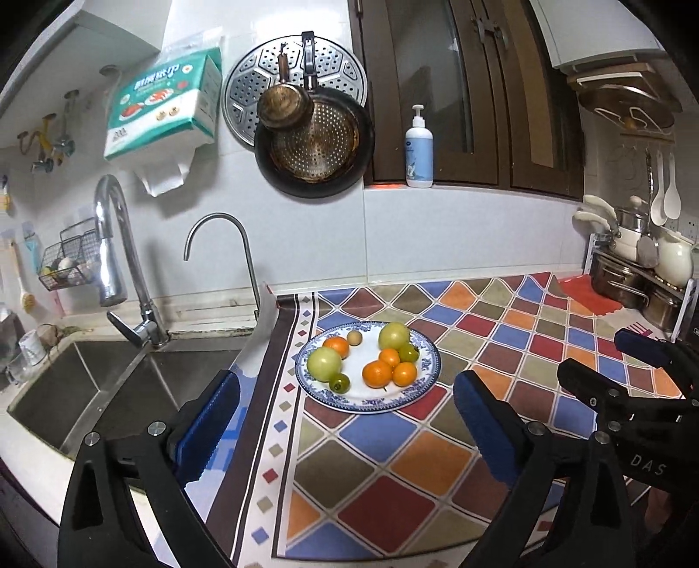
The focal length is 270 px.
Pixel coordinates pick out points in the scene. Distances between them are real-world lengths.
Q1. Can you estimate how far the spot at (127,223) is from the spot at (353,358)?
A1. about 52.0 cm

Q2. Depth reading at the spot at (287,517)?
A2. about 19.0 cm

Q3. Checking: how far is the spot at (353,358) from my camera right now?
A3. about 42.0 cm

